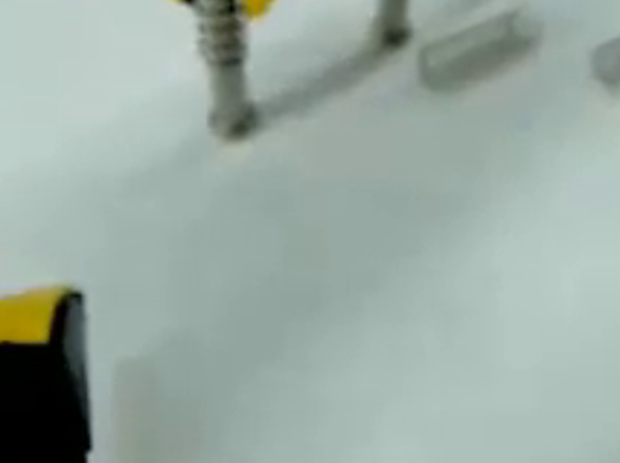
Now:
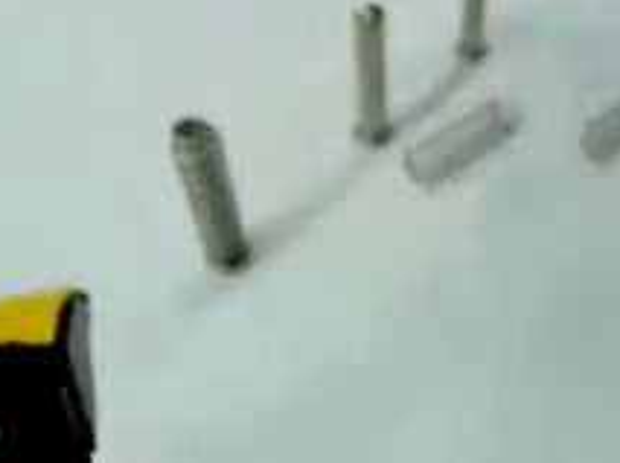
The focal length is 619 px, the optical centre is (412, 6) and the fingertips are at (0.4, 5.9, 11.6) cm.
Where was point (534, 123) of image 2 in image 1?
[549, 42]
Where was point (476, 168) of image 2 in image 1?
[490, 77]
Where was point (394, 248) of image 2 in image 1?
[403, 144]
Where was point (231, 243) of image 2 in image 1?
[239, 112]
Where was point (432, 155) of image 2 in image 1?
[447, 58]
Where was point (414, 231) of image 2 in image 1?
[425, 130]
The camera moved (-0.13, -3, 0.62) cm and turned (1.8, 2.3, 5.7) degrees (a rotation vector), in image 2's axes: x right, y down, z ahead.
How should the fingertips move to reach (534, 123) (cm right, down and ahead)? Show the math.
Match in image 1: (549, 42)
Lens distortion: small
Corrected for the turn = (549, 42) rotated by (-1.8, -2.3, -5.7) degrees = (527, 49)
Parallax in y = 49 - 123 = -74 px
Pixels from centre = 49 - 6 = 43 px
Depth = (focal length × move down - pixels from centre × move ahead) / parallax = (619 × (-3) - 43 × 0.62) / (-74) = (-1857 - 26.66) / (-74) = -1883.66 / (-74) = 25.5 cm
Right of the camera ≈ 5.1 cm
Down from the camera ≈ 5.0 cm
From the fingertips = (right, down, depth) - fingertips = (5.1, 5.0, 25.5) - (0.4, 5.9, 11.6) = (4.7, -0.9, 13.9) cm
Would closing now pinch that exact spot? no
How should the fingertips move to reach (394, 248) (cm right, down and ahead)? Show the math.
Match in image 1: (403, 144)
Lens distortion: too large to triangulate
Estimated depth ≈ 19.5 cm
Right of the camera ≈ -0.6 cm
Down from the camera ≈ 8.1 cm
From the fingertips = (right, down, depth) - fingertips = (-0.6, 8.1, 19.5) - (0.4, 5.9, 11.6) = (-1.0, 2.2, 7.9) cm
Would closing now pinch that exact spot? no
